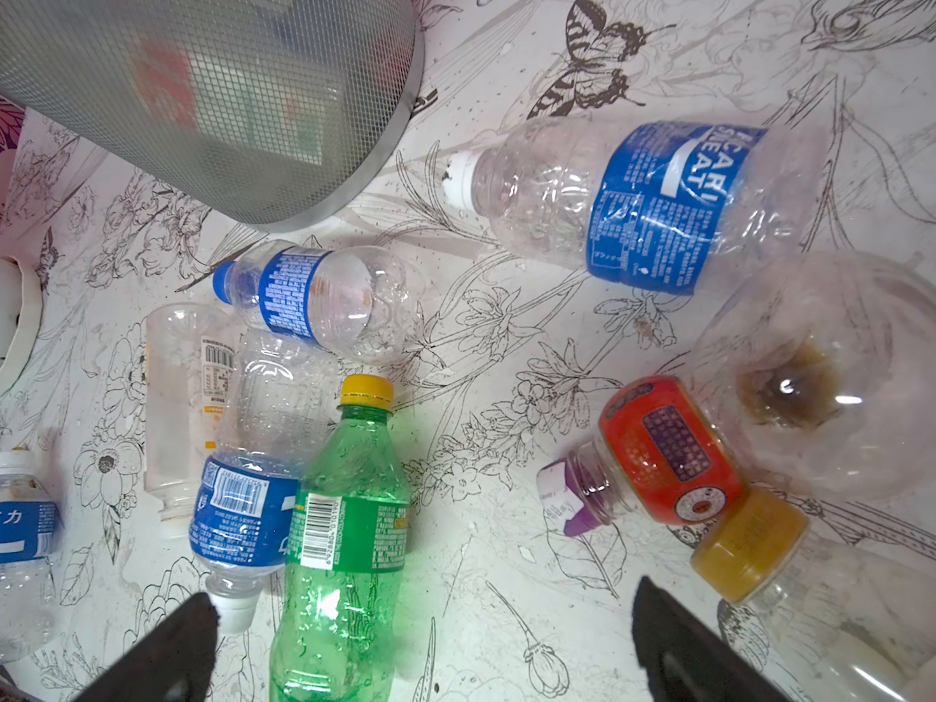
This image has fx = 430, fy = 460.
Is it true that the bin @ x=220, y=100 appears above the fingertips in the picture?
Yes.
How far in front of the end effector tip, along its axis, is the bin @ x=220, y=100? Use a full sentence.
Looking down the gripper's axis, the fingertips are behind the bin @ x=220, y=100 by 0.199 meters.
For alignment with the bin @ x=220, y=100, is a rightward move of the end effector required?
no
